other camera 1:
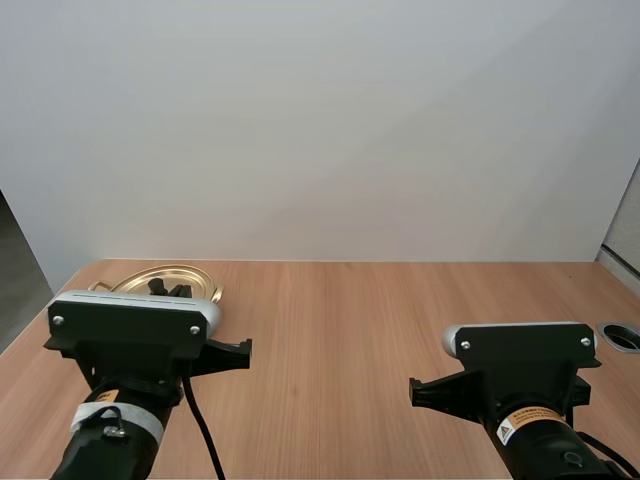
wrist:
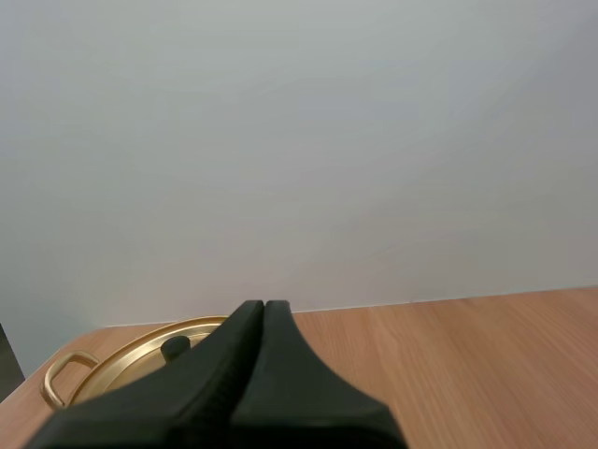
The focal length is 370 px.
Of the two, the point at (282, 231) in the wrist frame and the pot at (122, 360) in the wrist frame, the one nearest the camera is the pot at (122, 360) in the wrist frame.
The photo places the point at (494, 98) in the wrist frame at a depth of 0.421 m.
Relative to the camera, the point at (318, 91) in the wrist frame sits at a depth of 0.417 m.
